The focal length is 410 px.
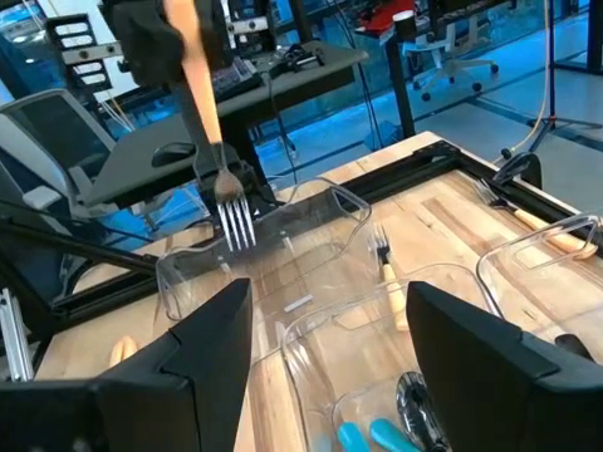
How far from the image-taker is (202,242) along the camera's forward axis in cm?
71.9

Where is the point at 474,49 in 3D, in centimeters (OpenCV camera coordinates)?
(153.2, -156.6, 358.9)

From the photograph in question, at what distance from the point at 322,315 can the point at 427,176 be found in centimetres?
32.5

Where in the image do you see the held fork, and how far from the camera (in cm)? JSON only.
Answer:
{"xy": [221, 188], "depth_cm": 56.1}

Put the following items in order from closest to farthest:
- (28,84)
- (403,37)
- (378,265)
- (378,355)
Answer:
(378,355) → (378,265) → (403,37) → (28,84)

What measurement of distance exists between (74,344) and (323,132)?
10.116 ft

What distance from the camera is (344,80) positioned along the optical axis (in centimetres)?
101.8

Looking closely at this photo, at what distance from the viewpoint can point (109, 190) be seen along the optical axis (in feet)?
3.339

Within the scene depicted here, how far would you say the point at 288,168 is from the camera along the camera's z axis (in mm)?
3070

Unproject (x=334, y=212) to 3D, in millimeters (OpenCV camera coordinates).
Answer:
(56, -22, 692)

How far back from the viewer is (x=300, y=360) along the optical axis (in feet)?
1.490

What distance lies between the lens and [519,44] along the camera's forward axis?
3.656 meters

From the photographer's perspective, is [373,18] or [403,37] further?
[373,18]

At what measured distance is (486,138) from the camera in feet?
8.409

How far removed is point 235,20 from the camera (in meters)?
0.368

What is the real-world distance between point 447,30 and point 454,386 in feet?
11.914

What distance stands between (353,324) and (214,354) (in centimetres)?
42.6

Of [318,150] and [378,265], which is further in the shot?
[318,150]
